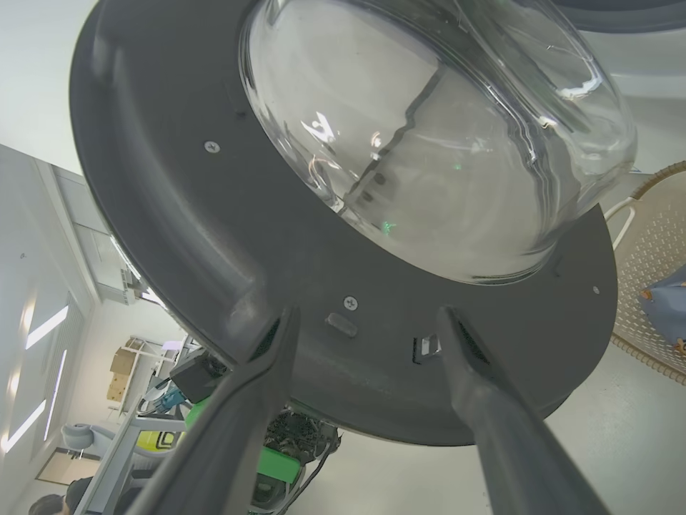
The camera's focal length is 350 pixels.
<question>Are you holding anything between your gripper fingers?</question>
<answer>No, there is nothing held between your gripper fingers.</answer>
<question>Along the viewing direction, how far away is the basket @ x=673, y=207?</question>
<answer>16.7 inches.</answer>
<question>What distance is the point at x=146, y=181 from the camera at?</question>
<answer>Roughly 5.3 inches from the viewpoint.</answer>
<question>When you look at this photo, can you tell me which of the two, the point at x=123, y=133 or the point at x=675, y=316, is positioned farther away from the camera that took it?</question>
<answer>The point at x=675, y=316 is the farther one.</answer>
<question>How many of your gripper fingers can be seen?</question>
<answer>Two of your gripper fingers can be seen.</answer>
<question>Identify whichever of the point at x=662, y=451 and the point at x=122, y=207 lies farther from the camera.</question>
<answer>That's the point at x=662, y=451.</answer>
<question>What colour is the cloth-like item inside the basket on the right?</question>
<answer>The cloth-like item in the basket is blue.</answer>
